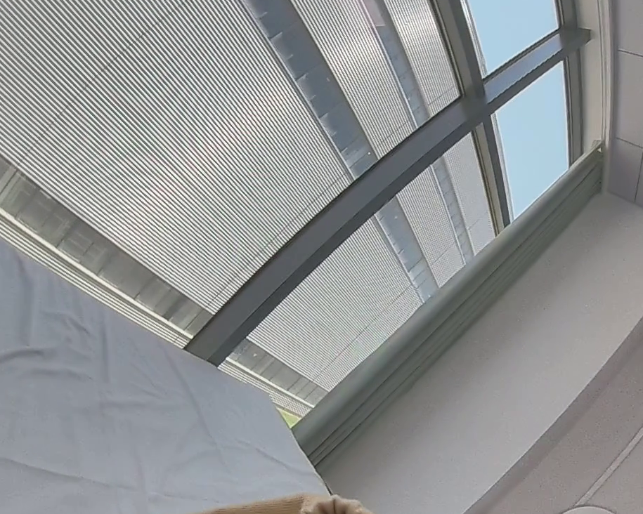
Say how far the surface at column 400, row 115 is from the surface at column 625, row 224.
=> 6.1 feet
Is the surface at column 625, row 224 further away from the camera than the surface at column 400, row 115?
=> yes
What distance separates the surface at column 147, row 170 from the camera?
=> 3.6 feet
Which one is deeper in the image, the surface at column 341, row 48 or the surface at column 421, row 267?
=> the surface at column 421, row 267
Distance of the surface at column 310, row 172 from the lens?
=> 4.7 feet
how about the surface at column 402, row 240, is it farther than 8 feet from the camera
=> no
Please give distance of the surface at column 147, row 170 from the surface at column 310, row 172.
=> 1.9 feet
